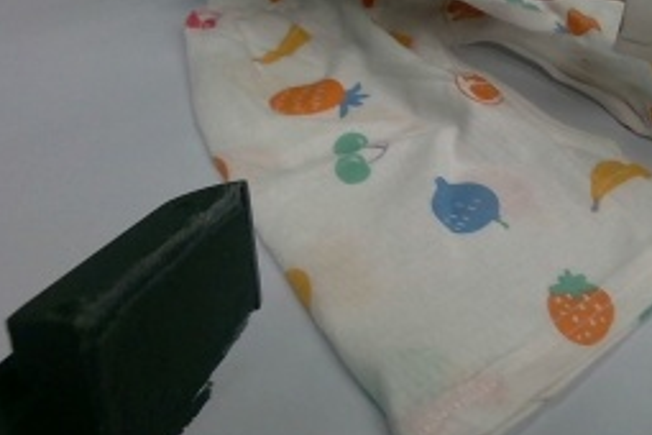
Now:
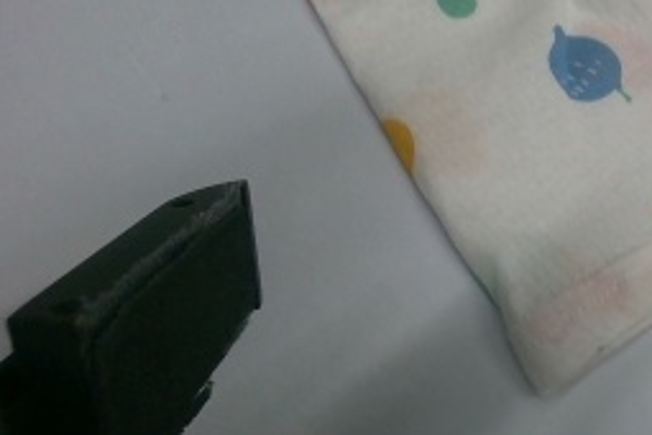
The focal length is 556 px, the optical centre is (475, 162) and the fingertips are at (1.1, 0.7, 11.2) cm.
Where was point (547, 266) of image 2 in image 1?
[429, 373]
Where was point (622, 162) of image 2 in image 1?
[501, 278]
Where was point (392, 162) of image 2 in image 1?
[293, 303]
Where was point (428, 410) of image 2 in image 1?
out of view
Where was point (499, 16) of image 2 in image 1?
[390, 177]
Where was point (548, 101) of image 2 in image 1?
[433, 237]
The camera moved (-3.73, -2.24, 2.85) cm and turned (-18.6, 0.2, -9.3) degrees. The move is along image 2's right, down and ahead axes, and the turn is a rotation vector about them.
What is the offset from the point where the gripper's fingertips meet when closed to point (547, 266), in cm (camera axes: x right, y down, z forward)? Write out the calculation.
In image 1: (429, 373)
Lens distortion: small
Corrected for the turn = (429, 373) rotated by (18.6, -0.2, 9.3) degrees = (413, 174)
Shift in x = 413 - 547 = -134 px
Pixels from centre = 413 - 475 = -62 px
Depth = (focal length · move right - pixels from centre · move ahead) / shift = (556 · (-3.73) - (-62) · 2.85) / (-134) = (-2073.88 - (-176.7)) / (-134) = -1897.18 / (-134) = 14.2 cm
Right of the camera = (x - centre x) · depth / focal length = (547 - 475) · 14.2 / 556 = 1.8 cm
Down from the camera = (y - centre y) · depth / focal length = (266 - 162) · 14.2 / 556 = 2.7 cm
From the fingertips = (right, down, depth) - fingertips = (1.8, 2.7, 14.2) - (1.1, 0.7, 11.2) = (0.7, 2.0, 3.0) cm
Between the fingers? no
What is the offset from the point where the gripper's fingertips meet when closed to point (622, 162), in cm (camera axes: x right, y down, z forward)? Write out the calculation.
In image 1: (501, 278)
Lens distortion: small
Corrected for the turn = (501, 278) rotated by (18.6, -0.2, 9.3) degrees = (494, 99)
Shift in x = 494 - 622 = -128 px
Pixels from centre = 494 - 475 = 19 px
Depth = (focal length · move right - pixels from centre · move ahead) / shift = (556 · (-3.73) - 19 · 2.85) / (-128) = (-2073.88 - 54.15) / (-128) = -2128.03 / (-128) = 16.6 cm
Right of the camera = (x - centre x) · depth / focal length = (622 - 475) · 16.6 / 556 = 4.4 cm
Down from the camera = (y - centre y) · depth / focal length = (162 - 162) · 16.6 / 556 = 0.0 cm
From the fingertips = (right, down, depth) - fingertips = (4.4, 0.0, 16.6) - (1.1, 0.7, 11.2) = (3.3, -0.7, 5.4) cm
Between the fingers? no
